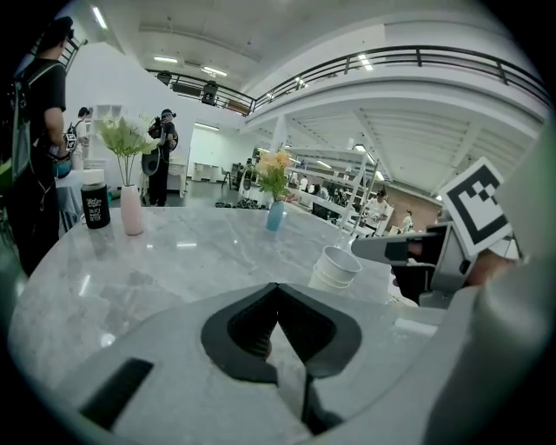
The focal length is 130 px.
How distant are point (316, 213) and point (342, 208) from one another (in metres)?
1.055

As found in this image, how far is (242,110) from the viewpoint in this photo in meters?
4.106

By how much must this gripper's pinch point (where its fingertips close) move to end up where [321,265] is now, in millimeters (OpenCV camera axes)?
(67, 26, 102)

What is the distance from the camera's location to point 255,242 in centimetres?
40.8

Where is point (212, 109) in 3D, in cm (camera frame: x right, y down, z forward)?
(-220.7, -367.2, 336.8)

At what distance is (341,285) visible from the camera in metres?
0.195

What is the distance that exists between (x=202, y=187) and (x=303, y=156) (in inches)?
131.75

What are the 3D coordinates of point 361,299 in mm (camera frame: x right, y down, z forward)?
(208, 200, 265)

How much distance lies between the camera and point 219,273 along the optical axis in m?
0.248

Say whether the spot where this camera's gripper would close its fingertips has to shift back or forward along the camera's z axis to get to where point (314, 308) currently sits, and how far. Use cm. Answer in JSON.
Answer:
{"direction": "back", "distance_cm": 4.4}

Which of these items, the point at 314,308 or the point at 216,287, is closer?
the point at 314,308

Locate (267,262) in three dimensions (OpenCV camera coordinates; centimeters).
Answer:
(-2.9, 11.2, 32.7)

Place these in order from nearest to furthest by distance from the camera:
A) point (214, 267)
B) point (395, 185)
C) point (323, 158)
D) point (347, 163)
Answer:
point (214, 267)
point (347, 163)
point (323, 158)
point (395, 185)

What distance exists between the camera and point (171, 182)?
2.427m

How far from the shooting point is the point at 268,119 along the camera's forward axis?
3.146 meters

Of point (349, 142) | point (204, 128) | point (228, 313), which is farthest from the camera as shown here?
point (204, 128)

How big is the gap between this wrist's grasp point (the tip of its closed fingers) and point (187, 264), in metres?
0.241

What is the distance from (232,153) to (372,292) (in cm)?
567.9

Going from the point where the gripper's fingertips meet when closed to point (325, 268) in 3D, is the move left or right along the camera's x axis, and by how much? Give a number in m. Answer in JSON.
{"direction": "right", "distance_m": 0.070}

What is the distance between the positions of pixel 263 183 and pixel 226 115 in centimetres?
511.3

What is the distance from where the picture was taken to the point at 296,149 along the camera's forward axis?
2.554 metres

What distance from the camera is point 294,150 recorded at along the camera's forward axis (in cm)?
274.8

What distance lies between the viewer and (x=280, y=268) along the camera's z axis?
0.317 m

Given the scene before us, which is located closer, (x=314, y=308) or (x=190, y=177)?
(x=314, y=308)

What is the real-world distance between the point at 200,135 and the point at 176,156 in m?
2.200

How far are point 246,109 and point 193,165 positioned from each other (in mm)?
2958

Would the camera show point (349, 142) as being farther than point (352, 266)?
Yes
